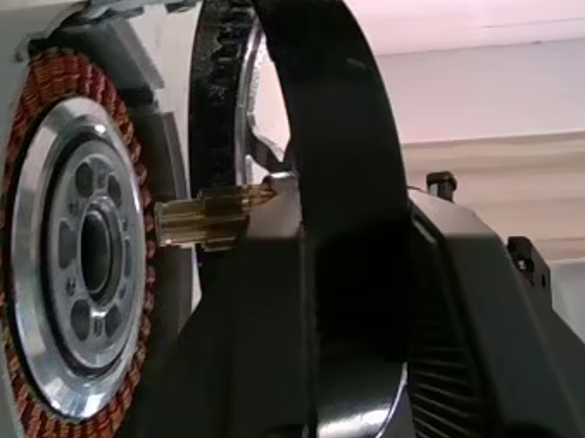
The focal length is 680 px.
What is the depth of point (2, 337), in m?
0.094
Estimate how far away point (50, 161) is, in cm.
12.1
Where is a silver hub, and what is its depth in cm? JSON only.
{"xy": [76, 242], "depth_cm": 12.8}
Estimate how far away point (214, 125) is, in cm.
18.3
